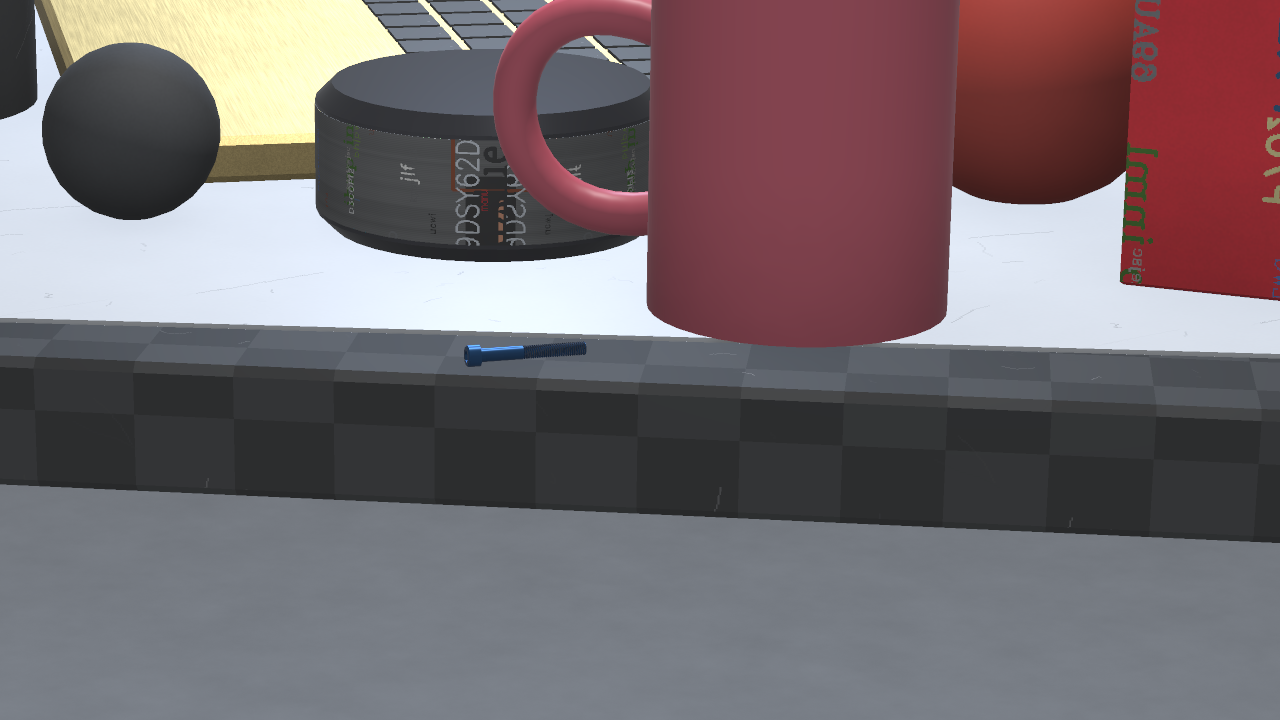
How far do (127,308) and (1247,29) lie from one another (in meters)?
0.257

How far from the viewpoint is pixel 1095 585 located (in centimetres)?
265.0

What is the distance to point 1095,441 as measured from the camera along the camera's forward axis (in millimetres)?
729

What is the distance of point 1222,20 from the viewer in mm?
789

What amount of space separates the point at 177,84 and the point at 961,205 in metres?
0.198

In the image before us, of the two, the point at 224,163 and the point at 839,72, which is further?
the point at 224,163

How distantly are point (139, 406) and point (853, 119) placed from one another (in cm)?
16.3

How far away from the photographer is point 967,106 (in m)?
0.856

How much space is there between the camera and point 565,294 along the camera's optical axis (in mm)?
799

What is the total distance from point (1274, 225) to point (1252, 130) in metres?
0.022

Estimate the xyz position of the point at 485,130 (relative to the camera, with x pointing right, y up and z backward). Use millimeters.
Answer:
(-36, 53, -813)

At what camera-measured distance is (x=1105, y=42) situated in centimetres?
85.3

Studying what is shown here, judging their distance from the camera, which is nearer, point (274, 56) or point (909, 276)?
point (909, 276)

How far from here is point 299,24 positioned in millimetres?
1034

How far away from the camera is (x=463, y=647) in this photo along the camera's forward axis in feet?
8.224

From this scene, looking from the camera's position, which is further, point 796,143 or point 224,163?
point 224,163

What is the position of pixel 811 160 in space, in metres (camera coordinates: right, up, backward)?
(0.036, 0.042, -0.749)

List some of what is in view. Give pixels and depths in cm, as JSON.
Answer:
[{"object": "mug", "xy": [768, 160], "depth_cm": 75.0}, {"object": "bolt", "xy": [520, 352], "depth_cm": 74.7}]
